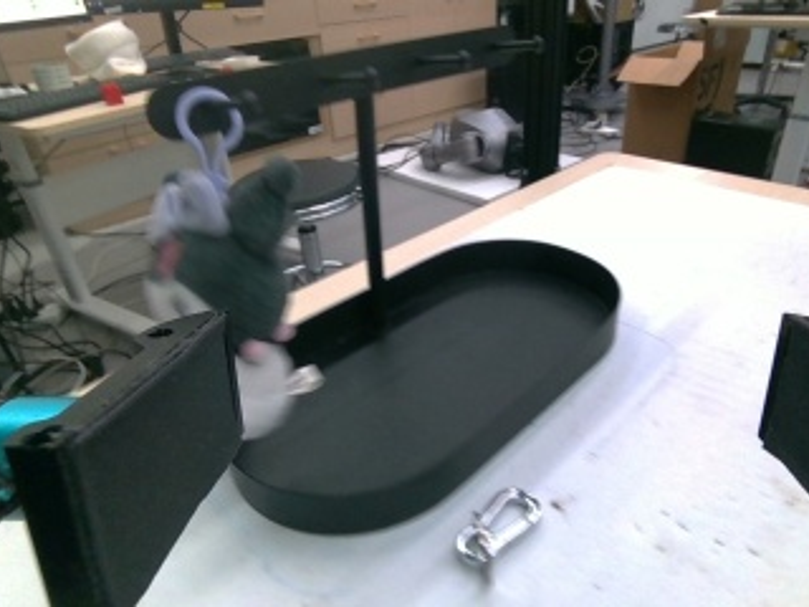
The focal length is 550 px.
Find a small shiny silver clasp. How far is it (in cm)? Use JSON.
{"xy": [484, 537], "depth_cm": 25.6}
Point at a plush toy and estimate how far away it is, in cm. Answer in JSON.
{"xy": [216, 231], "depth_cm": 25.4}
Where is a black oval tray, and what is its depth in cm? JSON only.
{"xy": [446, 355], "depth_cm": 38.0}
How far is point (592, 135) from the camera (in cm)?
312.1
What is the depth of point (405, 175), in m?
2.607
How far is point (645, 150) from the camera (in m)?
2.304
